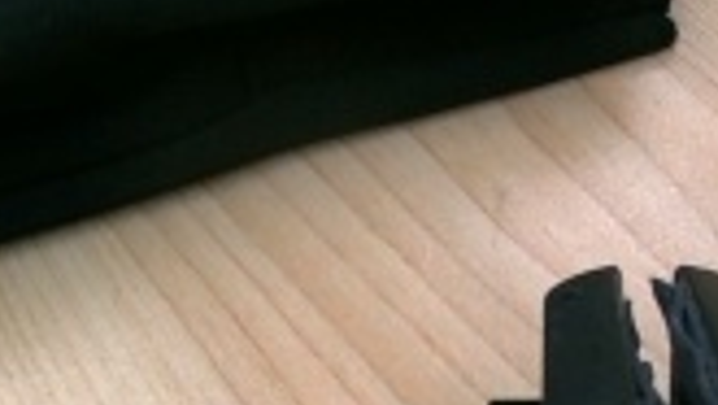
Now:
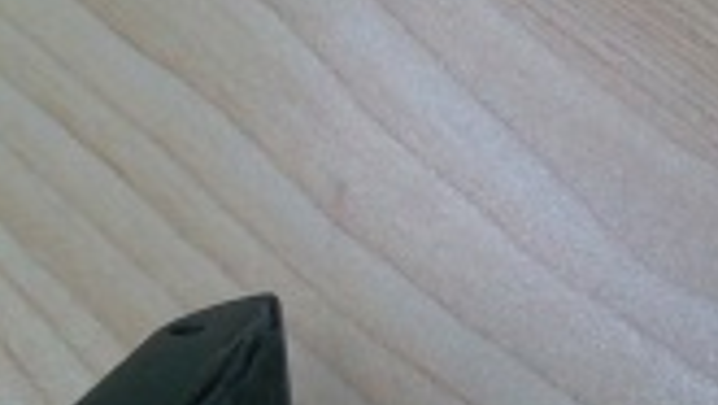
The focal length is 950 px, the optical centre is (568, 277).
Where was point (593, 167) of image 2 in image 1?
[715, 189]
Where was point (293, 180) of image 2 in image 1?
[463, 187]
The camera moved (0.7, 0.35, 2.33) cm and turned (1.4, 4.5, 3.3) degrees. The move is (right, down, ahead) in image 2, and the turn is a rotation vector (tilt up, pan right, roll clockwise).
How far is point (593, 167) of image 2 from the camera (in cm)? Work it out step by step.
Match in image 1: (715, 189)
Lens distortion: small
Corrected for the turn = (715, 189) rotated by (-1.4, -4.5, -3.3) degrees = (635, 207)
Disparity in x = 635 - 593 = 42 px
Pixels from centre = 635 - 568 = 67 px
Depth = (focal length · move right - pixels from centre · move ahead) / disparity = (950 · 0.7 - 67 · 2.33) / 42 = (665 - 156.11) / 42 = 508.89 / 42 = 12.1 cm
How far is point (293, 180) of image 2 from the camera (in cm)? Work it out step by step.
Match in image 1: (463, 187)
Lens distortion: small
Corrected for the turn = (463, 187) rotated by (-1.4, -4.5, -3.3) degrees = (383, 218)
Disparity in x = 383 - 293 = 90 px
Pixels from centre = 383 - 568 = -185 px
Depth = (focal length · move right - pixels from centre · move ahead) / disparity = (950 · 0.7 - (-185) · 2.33) / 90 = (665 - (-431.05)) / 90 = 1096.05 / 90 = 12.2 cm
